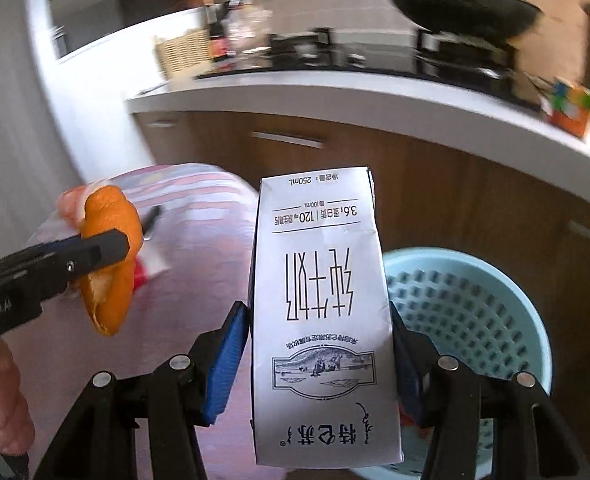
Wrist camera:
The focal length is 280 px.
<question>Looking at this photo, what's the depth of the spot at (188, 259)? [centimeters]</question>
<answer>29.5cm</answer>
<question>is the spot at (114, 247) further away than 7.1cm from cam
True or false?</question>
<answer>true</answer>
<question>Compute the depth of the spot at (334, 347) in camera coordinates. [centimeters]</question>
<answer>9.4cm</answer>
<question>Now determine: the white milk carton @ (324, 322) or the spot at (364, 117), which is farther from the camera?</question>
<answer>the spot at (364, 117)</answer>
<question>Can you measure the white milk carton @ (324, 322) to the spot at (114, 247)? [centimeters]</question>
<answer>11.8cm</answer>
